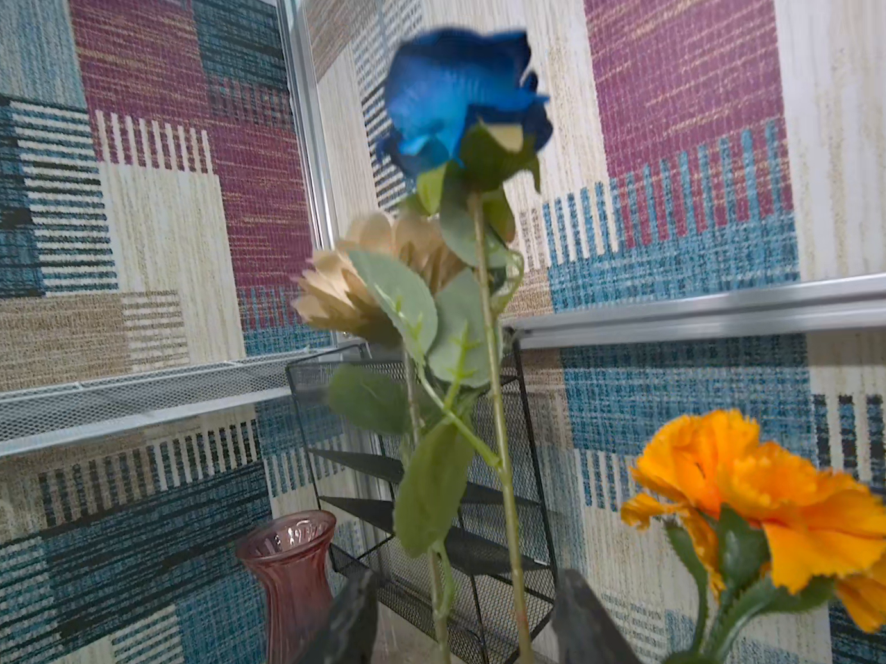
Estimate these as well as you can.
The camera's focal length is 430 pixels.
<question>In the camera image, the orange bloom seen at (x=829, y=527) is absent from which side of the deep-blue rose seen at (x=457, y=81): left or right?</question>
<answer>left</answer>
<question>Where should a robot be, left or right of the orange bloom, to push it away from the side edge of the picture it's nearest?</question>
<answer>right</answer>
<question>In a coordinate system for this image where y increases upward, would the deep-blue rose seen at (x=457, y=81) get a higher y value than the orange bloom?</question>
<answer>yes</answer>
